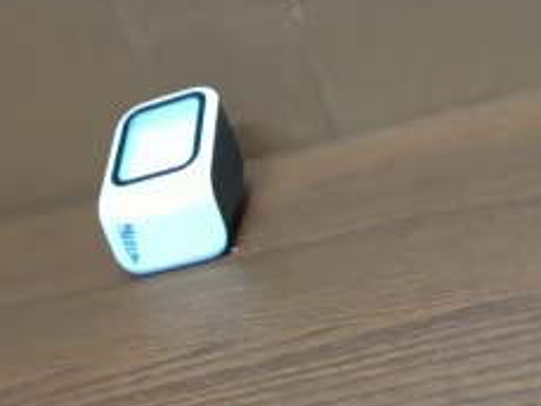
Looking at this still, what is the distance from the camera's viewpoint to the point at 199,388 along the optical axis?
423mm

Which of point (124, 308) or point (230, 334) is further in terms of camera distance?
point (124, 308)

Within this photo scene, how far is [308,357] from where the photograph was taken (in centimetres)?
41.0

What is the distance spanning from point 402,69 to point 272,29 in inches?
4.30

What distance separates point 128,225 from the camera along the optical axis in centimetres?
53.6

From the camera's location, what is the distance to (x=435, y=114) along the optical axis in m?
0.618

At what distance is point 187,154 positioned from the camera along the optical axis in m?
0.542

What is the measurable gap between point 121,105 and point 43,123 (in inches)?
3.41

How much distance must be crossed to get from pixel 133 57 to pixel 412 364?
0.398 m

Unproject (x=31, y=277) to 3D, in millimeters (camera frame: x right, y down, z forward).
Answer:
(-195, 61, 631)

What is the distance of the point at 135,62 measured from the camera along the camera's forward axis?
2.171 feet

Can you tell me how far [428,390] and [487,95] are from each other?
0.317 m

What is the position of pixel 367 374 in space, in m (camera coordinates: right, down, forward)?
(0.048, 0.085, 0.383)

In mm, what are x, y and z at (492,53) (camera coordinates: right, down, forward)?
(171, -116, 586)

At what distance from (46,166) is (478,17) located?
425 mm

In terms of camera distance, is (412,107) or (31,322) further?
(412,107)

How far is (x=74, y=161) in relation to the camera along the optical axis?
2.409ft

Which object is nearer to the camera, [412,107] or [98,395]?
[98,395]

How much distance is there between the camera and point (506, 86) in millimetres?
597

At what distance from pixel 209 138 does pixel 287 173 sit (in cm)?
9.8

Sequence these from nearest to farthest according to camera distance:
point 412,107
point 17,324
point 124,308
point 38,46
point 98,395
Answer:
point 98,395 → point 124,308 → point 17,324 → point 412,107 → point 38,46

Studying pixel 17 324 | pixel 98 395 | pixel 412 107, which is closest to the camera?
pixel 98 395

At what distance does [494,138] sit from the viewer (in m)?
0.544
